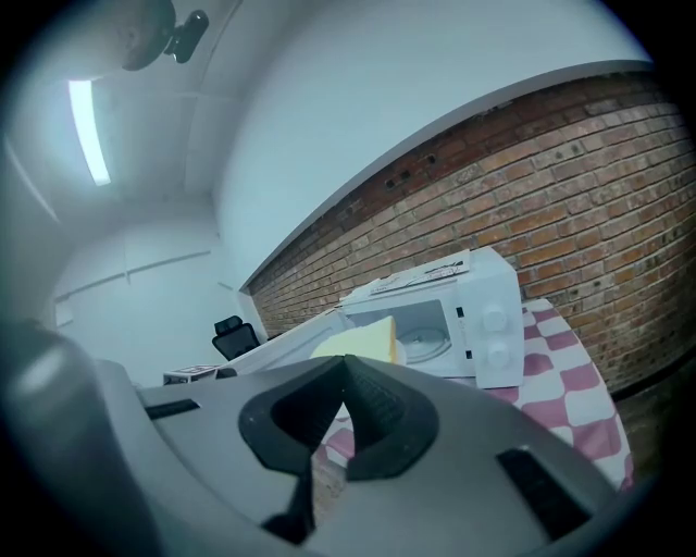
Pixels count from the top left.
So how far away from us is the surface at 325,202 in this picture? 2.4 feet
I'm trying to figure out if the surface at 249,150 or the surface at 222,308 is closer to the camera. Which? the surface at 249,150
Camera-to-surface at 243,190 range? 4.1 feet
